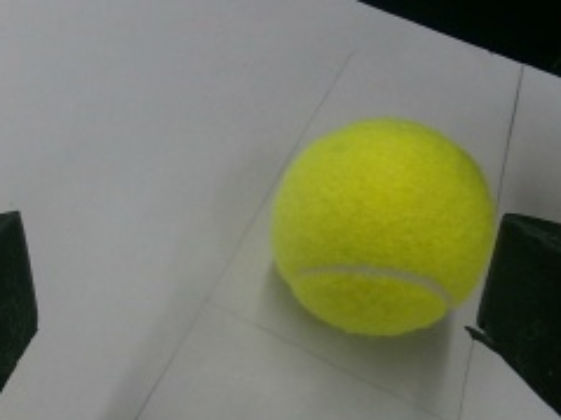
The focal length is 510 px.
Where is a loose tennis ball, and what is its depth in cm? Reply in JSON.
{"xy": [381, 224], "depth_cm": 13.2}
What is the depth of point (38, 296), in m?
0.17
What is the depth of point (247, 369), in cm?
16.5
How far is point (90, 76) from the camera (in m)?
0.23
